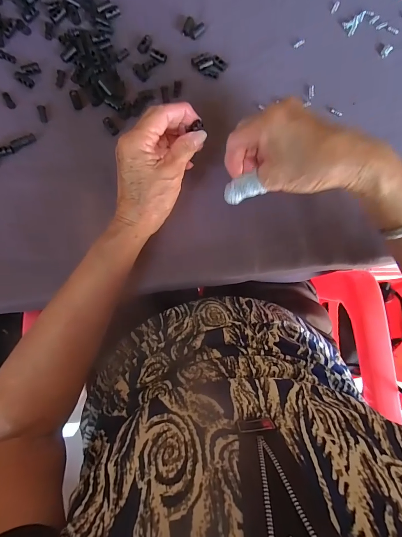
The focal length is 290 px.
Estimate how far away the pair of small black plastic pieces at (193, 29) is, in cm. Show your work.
Edge pixels: (183, 23), (204, 32)
True size ~ 2.6 cm
Size in pixels = sqrt((204 - 183)**2 + (32 - 23)**2) = 23 px
Distance = focal length * true size / size in pixels = 290 * 2.6 / 23 = 32.8 cm
